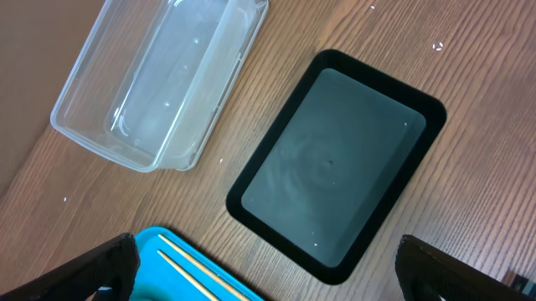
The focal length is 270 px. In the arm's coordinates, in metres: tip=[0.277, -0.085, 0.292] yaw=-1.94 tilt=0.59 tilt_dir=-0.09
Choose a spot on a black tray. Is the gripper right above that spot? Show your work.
Black tray: pixel (354, 130)
Where the gripper would land: (304, 202)
Offset right in the image ~ 0.073 m
Offset up in the image ~ 0.102 m
Image right, in the arm's axes = (cos(yaw), sin(yaw)) = (cos(-1.94), sin(-1.94)) = (-0.361, -0.933)
Image up, in the arm's axes = (-sin(yaw), cos(yaw)) = (0.933, -0.361)
Move = offset right * image right + offset up * image up = 0.073 * (-0.361, -0.933) + 0.102 * (0.933, -0.361) = (0.069, -0.105) m
Goal = tip + move = (0.277, -0.085) + (0.069, -0.105) = (0.346, -0.190) m
Distance to move = sqrt(0.069**2 + (-0.105)**2) = 0.126 m
Lined up (within 0.02 m)? 0.126 >= 0.02, so no
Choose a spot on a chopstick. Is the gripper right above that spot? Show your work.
Chopstick: pixel (219, 279)
Where the gripper would land: (304, 202)
Offset right in the image ~ -0.123 m
Offset up in the image ~ -0.113 m
Image right, in the arm's axes = (cos(yaw), sin(yaw)) = (cos(-1.94), sin(-1.94)) = (-0.361, -0.933)
Image up, in the arm's axes = (-sin(yaw), cos(yaw)) = (0.933, -0.361)
Move = offset right * image right + offset up * image up = -0.123 * (-0.361, -0.933) + (-0.113) * (0.933, -0.361) = (-0.061, 0.156) m
Goal = tip + move = (0.277, -0.085) + (-0.061, 0.156) = (0.216, 0.071) m
Distance to move = sqrt((-0.061)**2 + 0.156**2) = 0.168 m
Lined up (within 0.02 m)? 0.168 >= 0.02, so no
